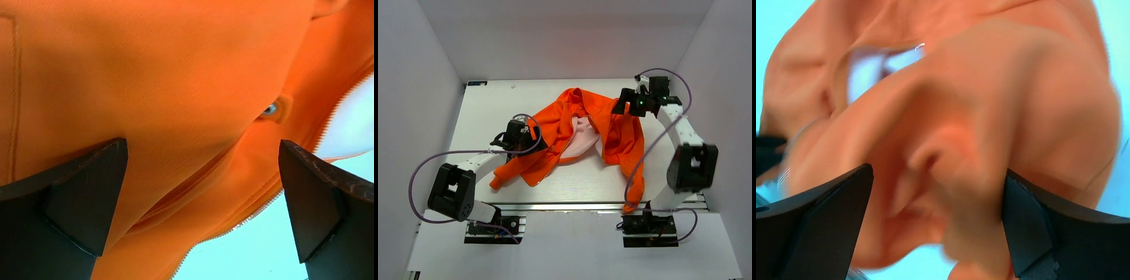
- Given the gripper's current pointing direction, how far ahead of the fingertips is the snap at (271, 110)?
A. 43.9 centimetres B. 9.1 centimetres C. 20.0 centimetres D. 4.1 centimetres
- D.
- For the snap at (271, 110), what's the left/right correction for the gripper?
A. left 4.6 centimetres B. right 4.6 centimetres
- B.
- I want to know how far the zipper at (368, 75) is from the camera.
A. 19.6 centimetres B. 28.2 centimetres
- A.
